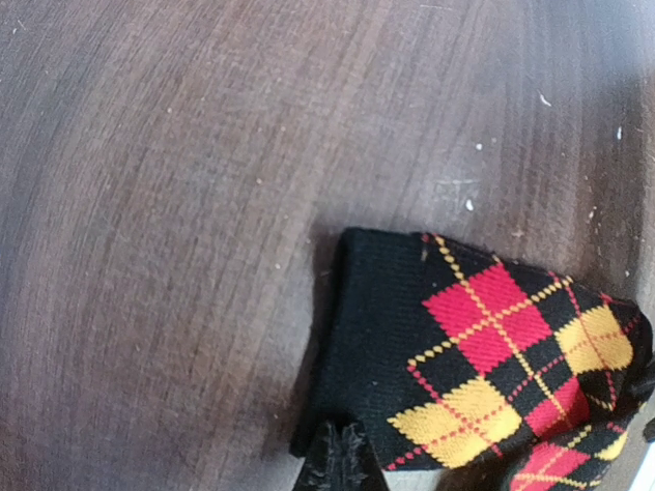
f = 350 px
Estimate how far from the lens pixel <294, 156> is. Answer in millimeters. approx. 94 millimeters
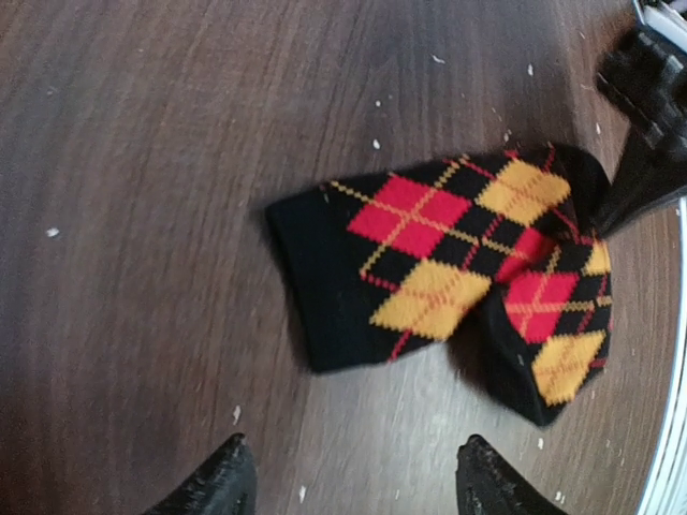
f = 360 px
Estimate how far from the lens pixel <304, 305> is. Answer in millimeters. approx. 142 millimeters
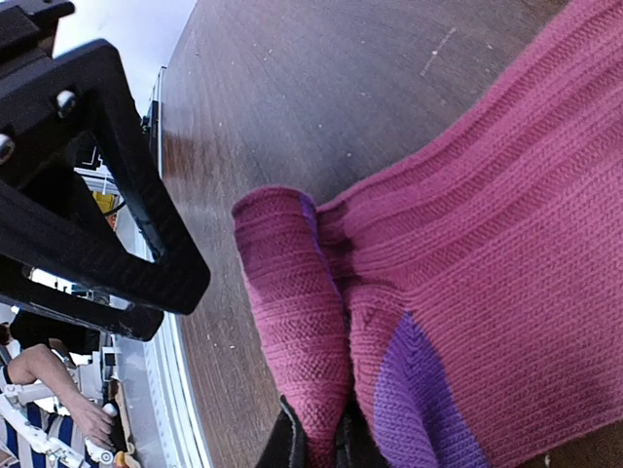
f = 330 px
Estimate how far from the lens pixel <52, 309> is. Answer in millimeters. approx. 92 millimeters
